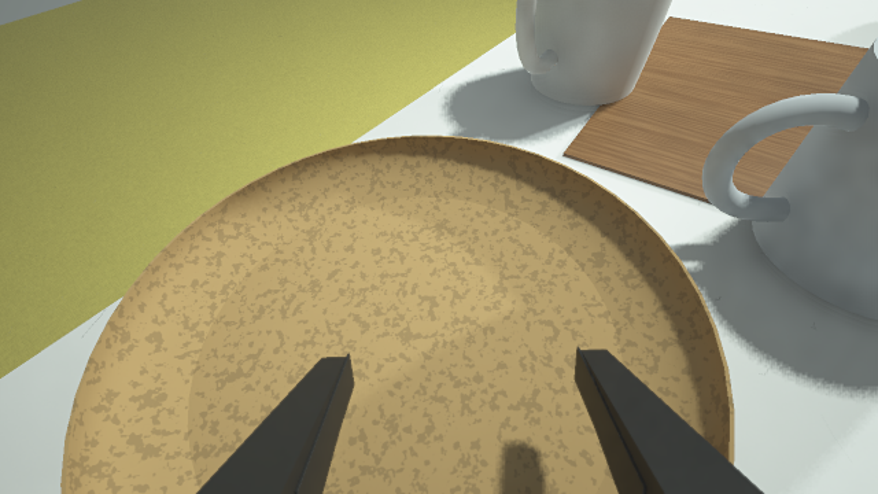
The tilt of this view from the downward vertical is 41 degrees.
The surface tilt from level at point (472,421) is 0 degrees.
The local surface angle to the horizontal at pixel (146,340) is 39 degrees.
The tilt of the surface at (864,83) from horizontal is 90 degrees.
